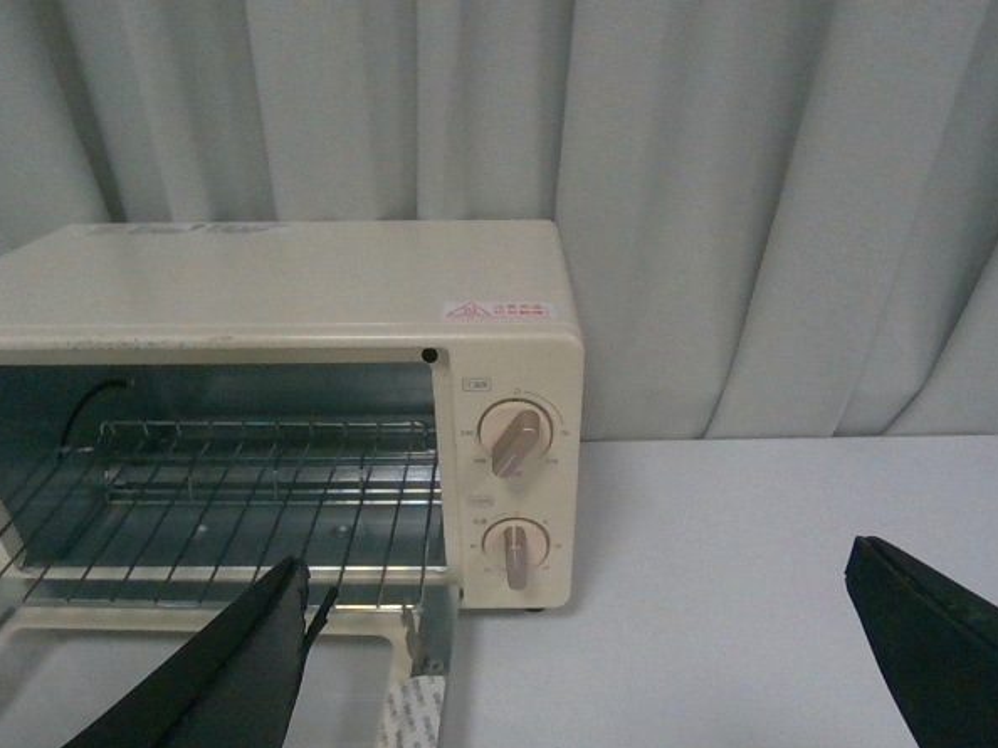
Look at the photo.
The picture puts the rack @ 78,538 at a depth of 0.42 meters.
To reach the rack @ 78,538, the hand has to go left.
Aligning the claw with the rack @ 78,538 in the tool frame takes 0.28 meters left and 0.21 meters down.
